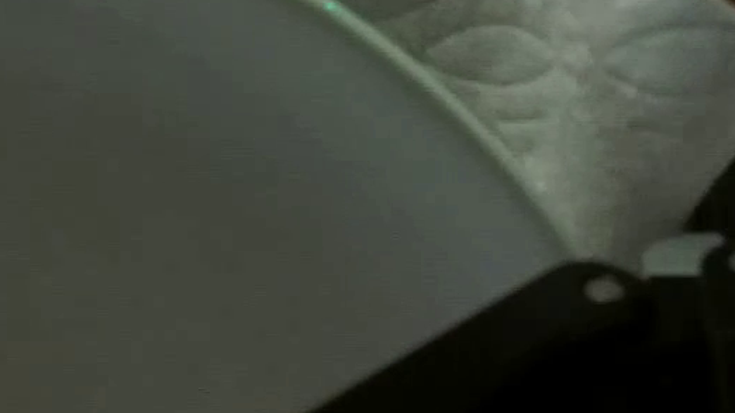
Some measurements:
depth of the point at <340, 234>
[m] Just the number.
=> 0.17
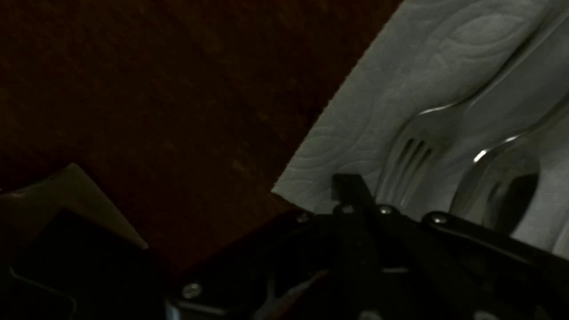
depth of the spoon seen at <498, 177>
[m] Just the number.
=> 0.16
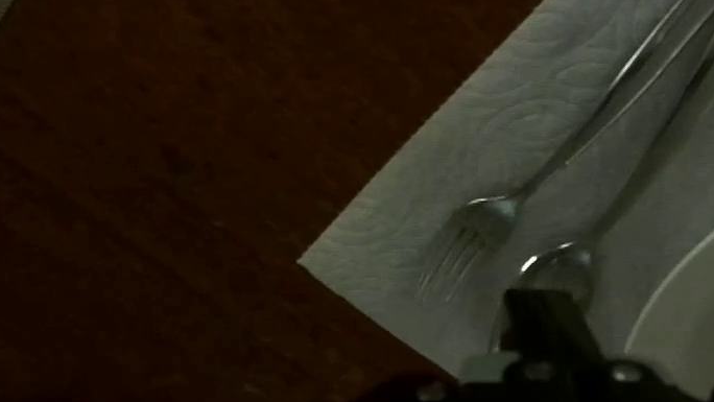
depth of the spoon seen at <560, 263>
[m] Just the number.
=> 0.32
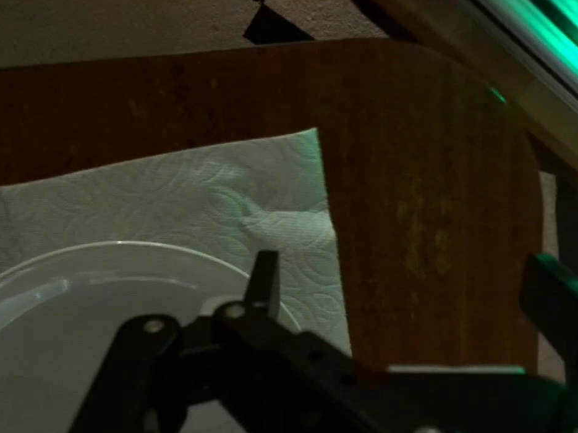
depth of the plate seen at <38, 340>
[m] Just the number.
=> 0.27
